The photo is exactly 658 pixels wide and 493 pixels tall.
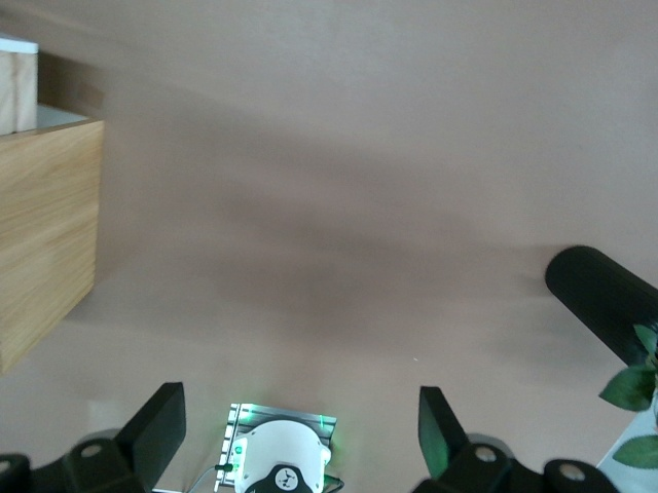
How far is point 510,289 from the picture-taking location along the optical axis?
0.640m

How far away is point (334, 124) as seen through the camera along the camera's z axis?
1.718ft

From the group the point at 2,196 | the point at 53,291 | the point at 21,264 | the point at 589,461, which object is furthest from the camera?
the point at 589,461

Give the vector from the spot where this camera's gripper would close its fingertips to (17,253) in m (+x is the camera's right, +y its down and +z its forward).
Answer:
(-0.306, -0.055, 0.234)

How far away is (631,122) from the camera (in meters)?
0.539

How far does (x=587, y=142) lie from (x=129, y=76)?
2.011 feet

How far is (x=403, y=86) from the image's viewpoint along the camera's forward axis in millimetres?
508

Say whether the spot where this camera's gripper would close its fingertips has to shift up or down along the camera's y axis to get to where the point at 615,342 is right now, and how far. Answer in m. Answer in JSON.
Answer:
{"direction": "down", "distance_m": 0.055}

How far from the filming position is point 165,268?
599mm

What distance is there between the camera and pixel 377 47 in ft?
1.601

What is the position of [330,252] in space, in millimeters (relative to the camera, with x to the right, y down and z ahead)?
(-1, 6, 599)

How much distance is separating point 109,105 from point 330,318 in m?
0.435

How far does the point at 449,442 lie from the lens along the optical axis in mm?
114

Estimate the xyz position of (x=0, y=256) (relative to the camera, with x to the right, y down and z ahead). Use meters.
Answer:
(-0.314, 0.008, 0.374)

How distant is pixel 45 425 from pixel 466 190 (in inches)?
32.84

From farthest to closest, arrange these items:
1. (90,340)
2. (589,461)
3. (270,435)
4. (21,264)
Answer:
(589,461)
(270,435)
(90,340)
(21,264)

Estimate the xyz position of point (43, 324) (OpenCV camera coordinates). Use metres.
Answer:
(-0.353, 0.093, 0.484)

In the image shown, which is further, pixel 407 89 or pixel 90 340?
pixel 90 340

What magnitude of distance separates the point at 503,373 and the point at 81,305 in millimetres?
721

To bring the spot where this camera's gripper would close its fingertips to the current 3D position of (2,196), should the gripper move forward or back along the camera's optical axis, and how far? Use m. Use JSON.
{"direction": "forward", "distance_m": 0.193}

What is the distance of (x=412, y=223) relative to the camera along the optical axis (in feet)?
1.923

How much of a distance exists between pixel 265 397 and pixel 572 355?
1.815 ft

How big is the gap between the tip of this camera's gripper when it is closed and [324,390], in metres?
0.582

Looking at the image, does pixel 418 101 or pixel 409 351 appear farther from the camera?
pixel 409 351

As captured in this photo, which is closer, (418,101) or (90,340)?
(418,101)

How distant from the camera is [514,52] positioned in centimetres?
49.7

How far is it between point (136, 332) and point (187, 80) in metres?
0.402
